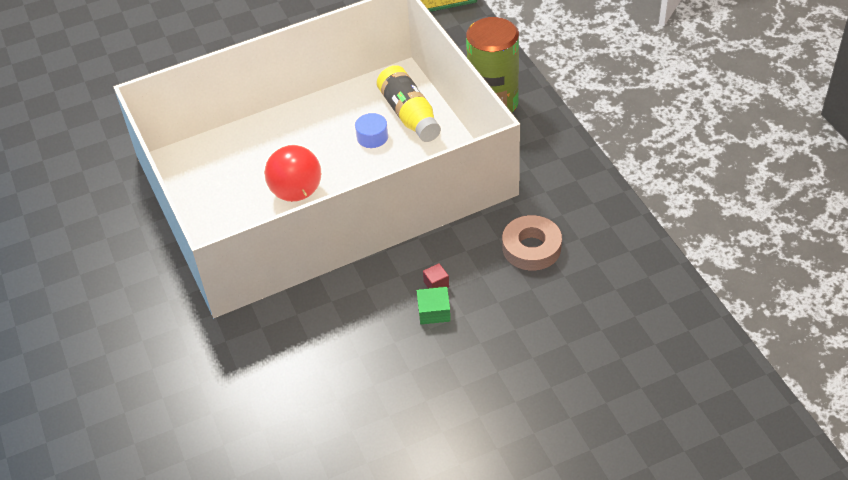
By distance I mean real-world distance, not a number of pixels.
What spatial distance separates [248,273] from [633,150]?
1.465m

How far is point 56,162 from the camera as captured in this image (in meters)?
1.533

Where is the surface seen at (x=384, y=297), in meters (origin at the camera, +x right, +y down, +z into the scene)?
(-0.046, 0.066, 1.359)

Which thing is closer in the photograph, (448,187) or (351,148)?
(448,187)

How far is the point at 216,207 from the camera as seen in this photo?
1462 mm

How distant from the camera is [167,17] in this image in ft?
5.642

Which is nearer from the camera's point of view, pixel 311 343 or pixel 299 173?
pixel 311 343

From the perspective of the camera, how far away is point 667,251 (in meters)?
1.382

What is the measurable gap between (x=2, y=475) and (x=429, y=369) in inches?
18.18

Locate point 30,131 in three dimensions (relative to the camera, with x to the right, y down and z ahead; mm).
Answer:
(-525, -145, 1575)

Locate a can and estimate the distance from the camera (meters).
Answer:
[496,56], 1.458 meters

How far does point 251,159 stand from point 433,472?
0.514m

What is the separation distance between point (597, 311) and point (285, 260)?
0.358 meters

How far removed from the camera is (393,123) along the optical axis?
154.4cm

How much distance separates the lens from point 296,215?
4.256ft

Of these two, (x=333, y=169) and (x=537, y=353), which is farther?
(x=333, y=169)

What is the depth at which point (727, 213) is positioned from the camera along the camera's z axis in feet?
8.127

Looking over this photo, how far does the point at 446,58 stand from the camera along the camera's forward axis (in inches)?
58.99
